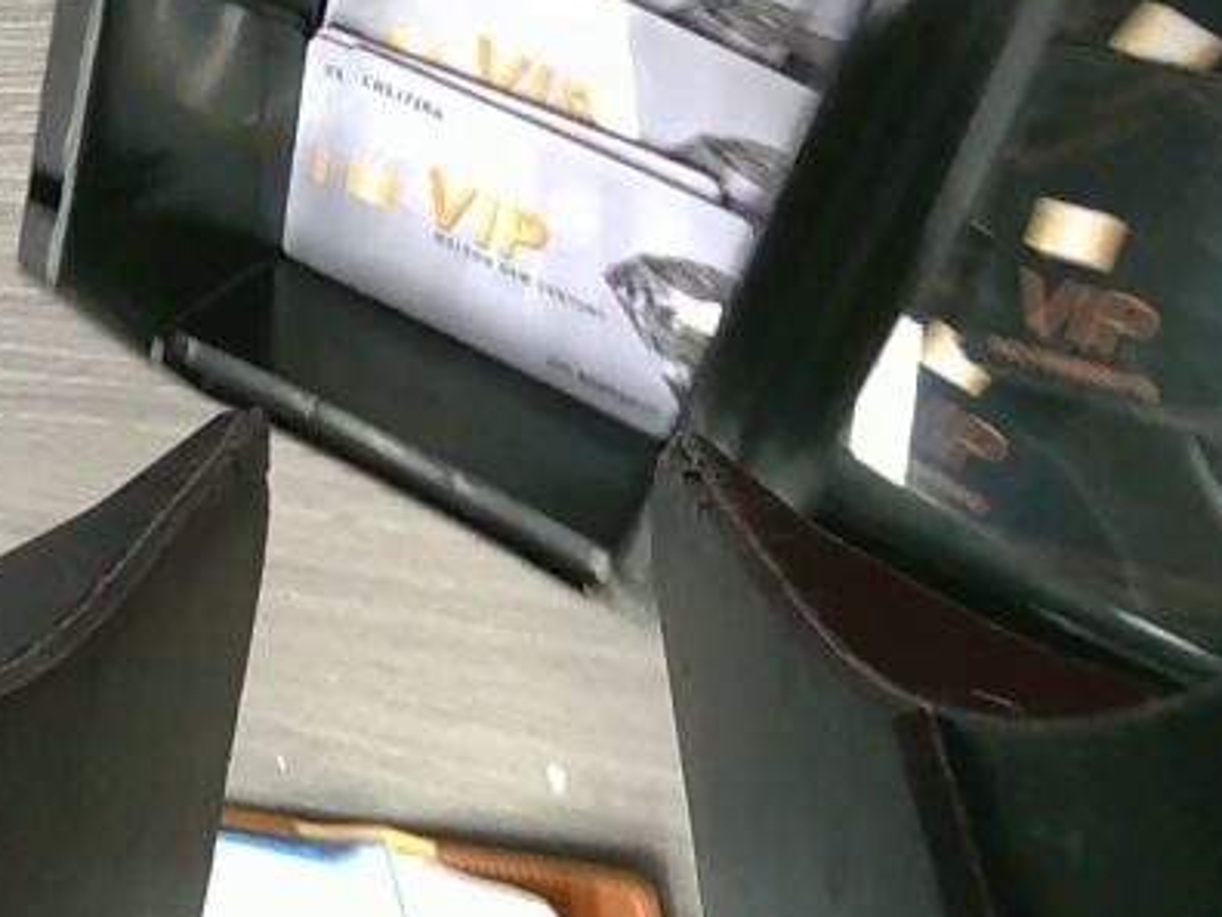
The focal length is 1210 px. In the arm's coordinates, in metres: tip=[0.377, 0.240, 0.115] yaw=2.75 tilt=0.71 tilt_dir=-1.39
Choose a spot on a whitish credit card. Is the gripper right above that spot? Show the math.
Whitish credit card: pixel (476, 4)
Going straight down, the gripper lands at: (653, 287)
Gap right in the picture ≈ -0.037 m
Gap up in the picture ≈ 0.050 m
Picture right, in the arm's axes = (cos(yaw), sin(yaw)) = (cos(2.75), sin(2.75)) = (-0.924, 0.382)
Picture up, in the arm's axes = (-sin(yaw), cos(yaw)) = (-0.382, -0.924)
Move = gap right × picture right + gap up × picture up = -0.037 × (-0.924, 0.382) + 0.050 × (-0.382, -0.924) = (0.015, -0.060) m
New position = tip + move = (0.377, 0.240) + (0.015, -0.060) = (0.392, 0.180) m
Length of the move = √(0.015² + (-0.060)²) = 0.062 m
Lined up (within 0.02 m)? 0.062 ≥ 0.02, so no
